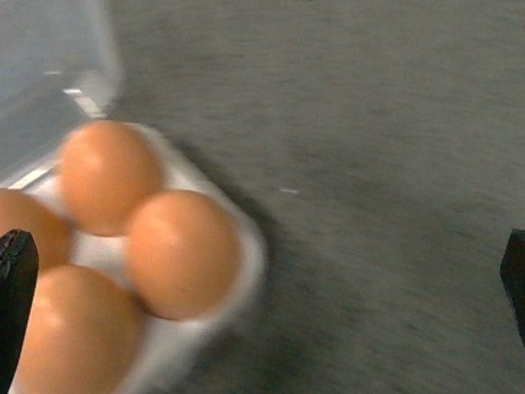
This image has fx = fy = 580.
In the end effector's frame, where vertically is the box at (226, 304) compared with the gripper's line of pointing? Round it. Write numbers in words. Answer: Down eight centimetres.
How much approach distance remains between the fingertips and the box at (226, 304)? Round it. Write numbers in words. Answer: Six centimetres.
